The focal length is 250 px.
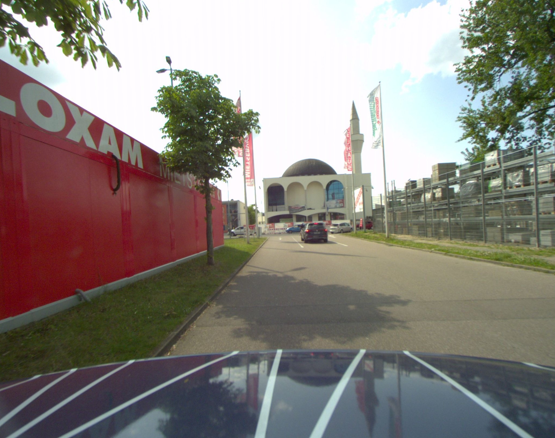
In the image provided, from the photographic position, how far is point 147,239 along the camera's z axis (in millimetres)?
6749

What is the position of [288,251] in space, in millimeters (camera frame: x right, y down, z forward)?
(679, 1941, 14630)

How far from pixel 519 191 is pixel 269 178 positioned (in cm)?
4490

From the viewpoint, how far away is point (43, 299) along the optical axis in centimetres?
376

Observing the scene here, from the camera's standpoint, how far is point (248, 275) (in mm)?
8459

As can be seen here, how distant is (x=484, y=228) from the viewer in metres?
12.2

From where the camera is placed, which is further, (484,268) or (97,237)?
(484,268)

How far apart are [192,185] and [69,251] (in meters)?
6.54

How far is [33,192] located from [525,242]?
668 inches

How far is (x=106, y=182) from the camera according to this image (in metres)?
5.33

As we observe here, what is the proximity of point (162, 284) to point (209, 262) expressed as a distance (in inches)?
96.1

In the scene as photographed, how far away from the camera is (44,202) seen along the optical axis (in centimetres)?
391

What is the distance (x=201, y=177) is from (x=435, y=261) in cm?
902

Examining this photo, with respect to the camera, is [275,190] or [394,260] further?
[275,190]

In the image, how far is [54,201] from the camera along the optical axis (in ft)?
13.4

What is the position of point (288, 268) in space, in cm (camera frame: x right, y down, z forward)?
(42, 181, 899)

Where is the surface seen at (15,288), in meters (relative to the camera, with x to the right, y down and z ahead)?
(-3.59, 0.95, 3.39)

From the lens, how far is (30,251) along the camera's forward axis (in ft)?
11.9

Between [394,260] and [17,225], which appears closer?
[17,225]

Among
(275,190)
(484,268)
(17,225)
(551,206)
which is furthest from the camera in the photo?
(275,190)

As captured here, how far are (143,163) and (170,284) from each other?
3.35 m

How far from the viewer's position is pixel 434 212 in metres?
16.3

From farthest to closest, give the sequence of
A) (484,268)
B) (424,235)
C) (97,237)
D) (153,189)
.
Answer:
(424,235) > (484,268) > (153,189) > (97,237)
